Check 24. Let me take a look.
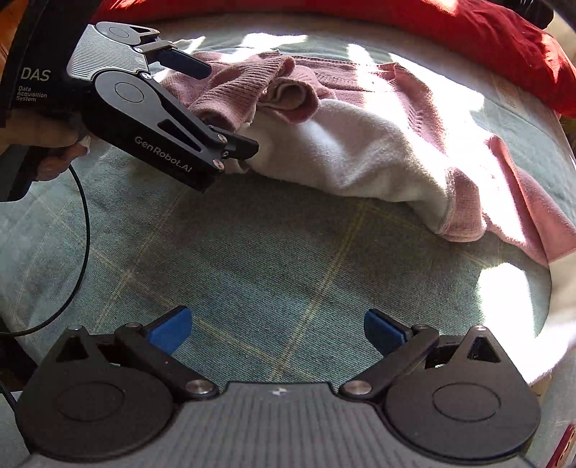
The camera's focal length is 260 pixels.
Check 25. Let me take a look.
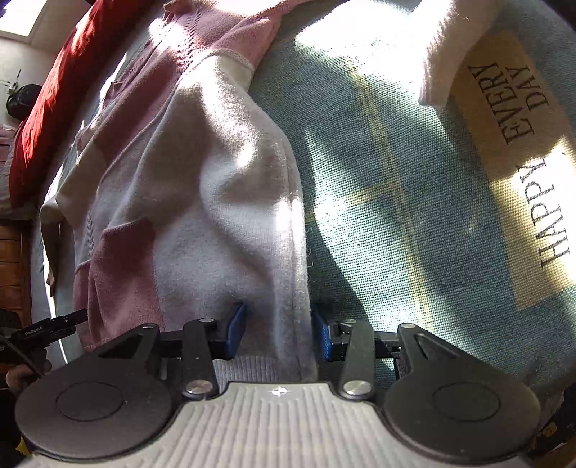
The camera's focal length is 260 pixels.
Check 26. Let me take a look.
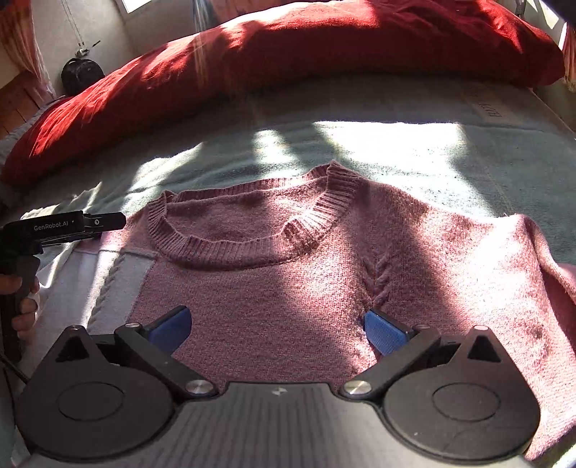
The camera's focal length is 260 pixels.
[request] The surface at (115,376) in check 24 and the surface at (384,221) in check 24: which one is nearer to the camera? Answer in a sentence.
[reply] Between the surface at (115,376) in check 24 and the surface at (384,221) in check 24, the one closer to the camera is the surface at (115,376) in check 24.
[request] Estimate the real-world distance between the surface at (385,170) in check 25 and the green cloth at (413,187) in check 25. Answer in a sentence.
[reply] The estimated distance from the green cloth at (413,187) in check 25 to the surface at (385,170) in check 25 is 18 mm.
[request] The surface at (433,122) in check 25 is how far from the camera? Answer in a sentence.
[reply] The depth of the surface at (433,122) in check 25 is 118 mm.
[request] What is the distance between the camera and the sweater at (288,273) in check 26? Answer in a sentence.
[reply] In camera coordinates, the sweater at (288,273) in check 26 has a depth of 173 mm.
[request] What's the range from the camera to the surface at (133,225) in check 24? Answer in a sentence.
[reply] The distance between the camera and the surface at (133,225) in check 24 comes out to 238 mm.
